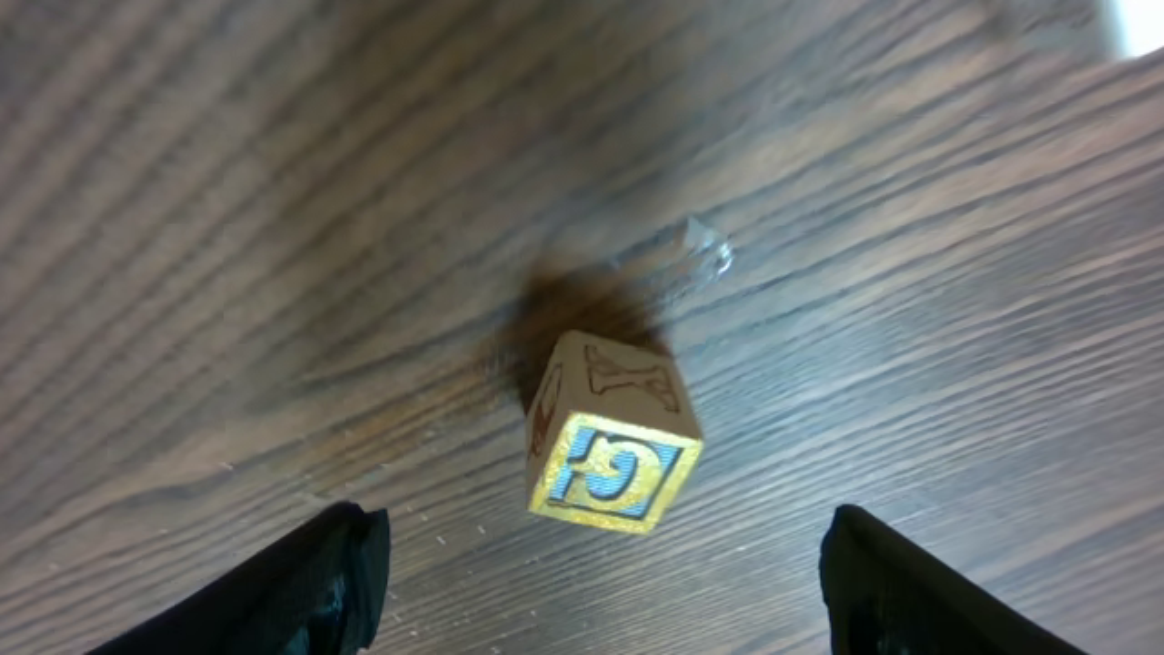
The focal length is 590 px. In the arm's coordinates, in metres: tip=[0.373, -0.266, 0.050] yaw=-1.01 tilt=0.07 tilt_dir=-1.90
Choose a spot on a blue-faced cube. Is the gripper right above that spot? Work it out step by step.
Blue-faced cube: at (612, 426)
Going straight down, the gripper lands at: (574, 442)
Gap right in the image: about 0.007 m
Gap up in the image: about 0.004 m
Image right, in the arm's axes = (cos(yaw), sin(yaw)) = (cos(-1.01), sin(-1.01)) = (0.532, -0.847)
Image up, in the arm's axes = (-sin(yaw), cos(yaw)) = (0.847, 0.532)
Move = gap right * image right + gap up * image up = 0.007 * (0.532, -0.847) + 0.004 * (0.847, 0.532) = (0.007, -0.004) m
New position = tip + move = (0.373, -0.266) + (0.007, -0.004) = (0.380, -0.270) m
Length of the move = sqrt(0.007^2 + (-0.004)^2) = 0.008 m
Lined up (within 0.02 m)? 0.008 < 0.02, so yes
